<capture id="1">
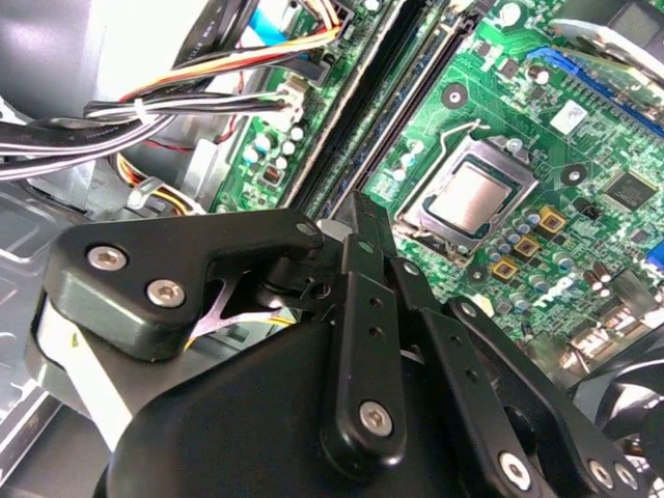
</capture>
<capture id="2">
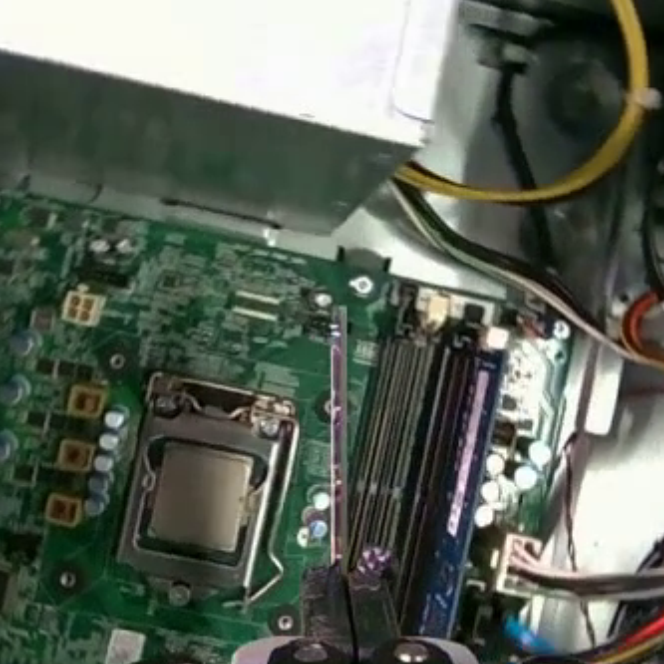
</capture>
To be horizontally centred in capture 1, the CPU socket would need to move left.
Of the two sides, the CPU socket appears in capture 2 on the left.
